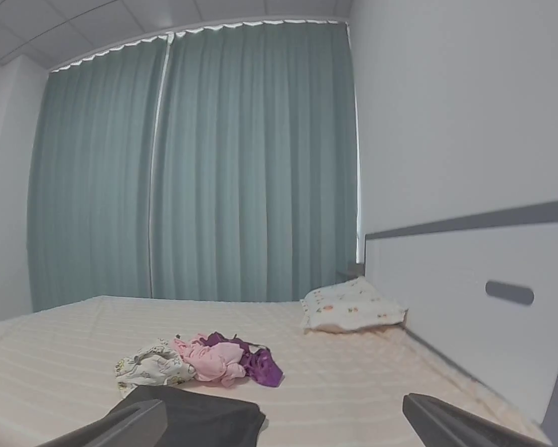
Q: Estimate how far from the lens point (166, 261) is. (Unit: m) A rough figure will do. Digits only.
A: 2.0
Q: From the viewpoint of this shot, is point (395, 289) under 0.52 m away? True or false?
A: false
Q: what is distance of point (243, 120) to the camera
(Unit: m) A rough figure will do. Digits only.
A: 2.1
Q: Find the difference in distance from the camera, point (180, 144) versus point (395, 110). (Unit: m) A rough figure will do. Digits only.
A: 0.8
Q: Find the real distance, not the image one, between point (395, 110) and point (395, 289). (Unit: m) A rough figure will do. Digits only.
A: 0.9
